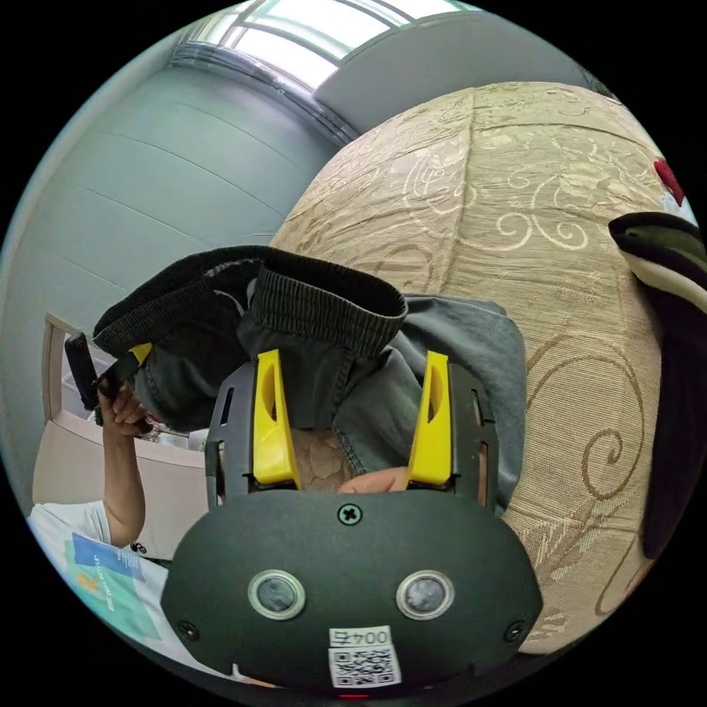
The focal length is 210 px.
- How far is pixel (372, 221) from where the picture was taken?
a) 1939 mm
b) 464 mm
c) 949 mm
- b) 464 mm
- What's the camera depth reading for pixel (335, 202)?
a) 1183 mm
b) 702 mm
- b) 702 mm
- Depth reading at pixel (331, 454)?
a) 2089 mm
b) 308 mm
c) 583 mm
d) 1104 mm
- b) 308 mm
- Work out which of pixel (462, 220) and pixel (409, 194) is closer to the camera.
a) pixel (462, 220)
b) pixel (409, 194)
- a) pixel (462, 220)
